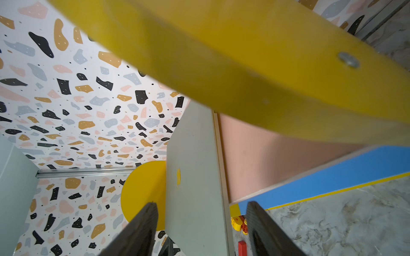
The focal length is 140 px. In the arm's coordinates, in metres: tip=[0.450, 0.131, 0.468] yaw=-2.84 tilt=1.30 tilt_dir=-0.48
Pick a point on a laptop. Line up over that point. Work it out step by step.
Laptop: pixel (195, 177)
Where the gripper would land: (243, 205)
Offset right in the picture: about -0.106 m
Offset up in the picture: about 0.015 m
Picture right, in the arm's axes = (cos(yaw), sin(yaw)) = (cos(-2.84), sin(-2.84)) = (-0.955, -0.297)
Picture up, in the arm's axes = (-sin(yaw), cos(yaw)) = (0.297, -0.955)
Move = offset right * picture right + offset up * picture up = -0.106 * (-0.955, -0.297) + 0.015 * (0.297, -0.955) = (0.106, 0.017) m
Target = tip + move = (0.450, 0.131) + (0.106, 0.017) = (0.556, 0.148) m
Length of the move = sqrt(0.106^2 + 0.017^2) = 0.107 m
Lined up before the move (within 0.02 m)? 0.107 >= 0.02, so no
